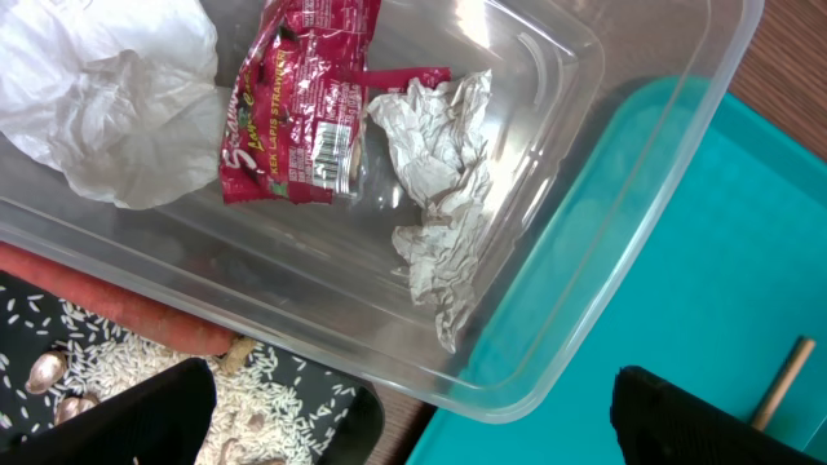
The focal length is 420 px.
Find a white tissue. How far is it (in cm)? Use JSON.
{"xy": [429, 120], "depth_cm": 20.9}
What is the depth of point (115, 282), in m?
0.126
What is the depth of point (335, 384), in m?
0.251
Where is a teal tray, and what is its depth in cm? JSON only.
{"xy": [719, 299], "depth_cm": 28.2}
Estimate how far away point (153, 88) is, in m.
0.164
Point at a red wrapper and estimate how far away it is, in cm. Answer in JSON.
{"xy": [303, 83], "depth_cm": 19.7}
